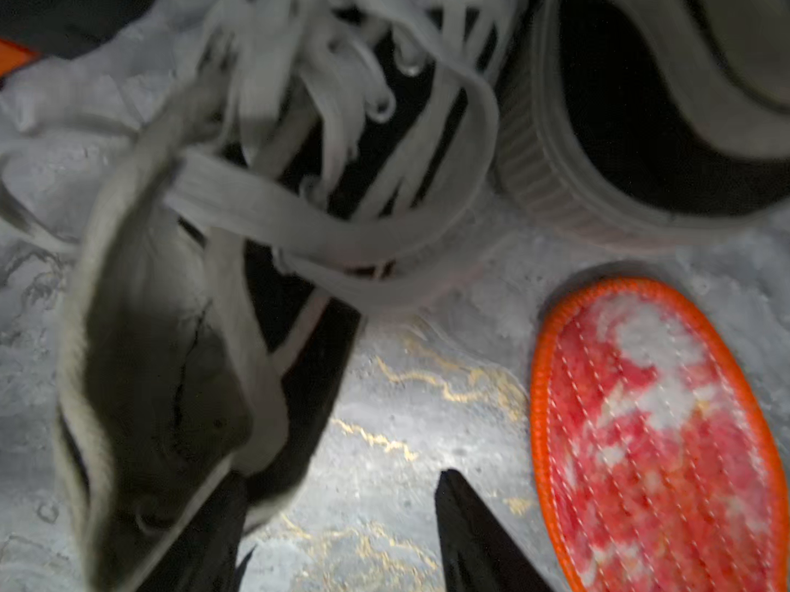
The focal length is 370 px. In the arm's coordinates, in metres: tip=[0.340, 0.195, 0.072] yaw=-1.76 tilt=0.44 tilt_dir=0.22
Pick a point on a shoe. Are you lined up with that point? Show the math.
Shoe: pixel (653, 149)
Where the gripper would land: (373, 403)
Gap right in the image ≈ 0.064 m
Gap up in the image ≈ 0.079 m
Image right, in the arm's axes = (cos(yaw), sin(yaw)) = (cos(-1.76), sin(-1.76)) = (-0.188, -0.982)
Image up, in the arm's axes = (-sin(yaw), cos(yaw)) = (0.982, -0.188)
Move = gap right · image right + gap up · image up = 0.064 · (-0.188, -0.982) + 0.079 · (0.982, -0.188) = (0.066, -0.078) m
Target = tip + move = (0.340, 0.195) + (0.066, -0.078) = (0.406, 0.117) m
Distance to move = √(0.066² + (-0.078)²) = 0.102 m
Lined up (within 0.02 m)? 0.102 ≥ 0.02, so no
